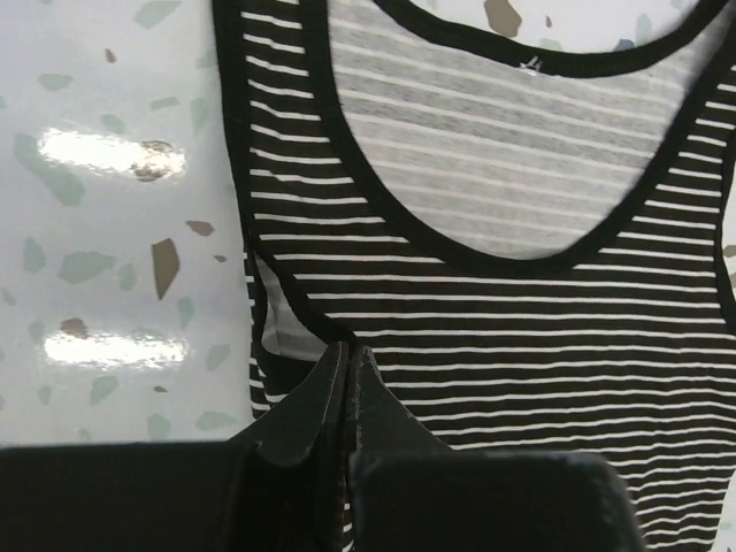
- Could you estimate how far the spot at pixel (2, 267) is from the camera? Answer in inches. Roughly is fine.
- 7 in
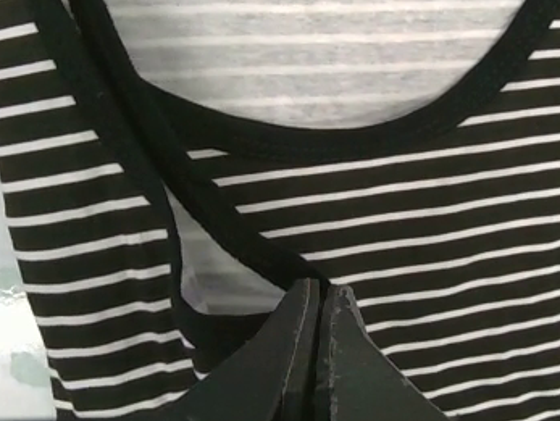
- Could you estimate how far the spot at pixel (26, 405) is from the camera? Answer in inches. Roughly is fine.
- 8 in
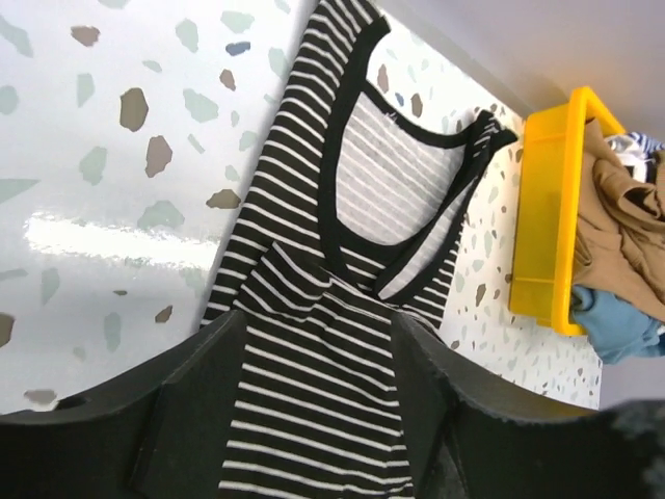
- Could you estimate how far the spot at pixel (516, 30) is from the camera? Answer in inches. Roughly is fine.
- 13 in
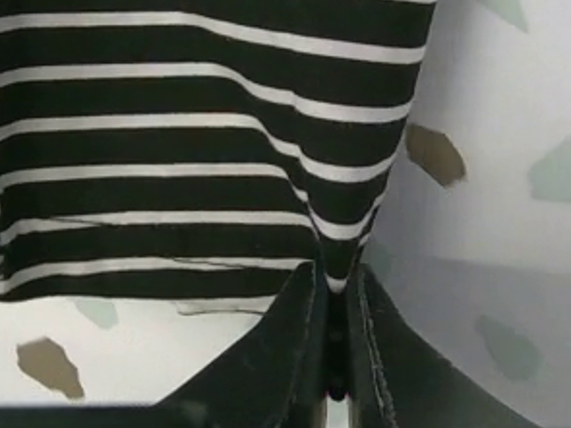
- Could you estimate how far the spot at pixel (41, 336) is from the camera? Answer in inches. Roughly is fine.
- 8 in
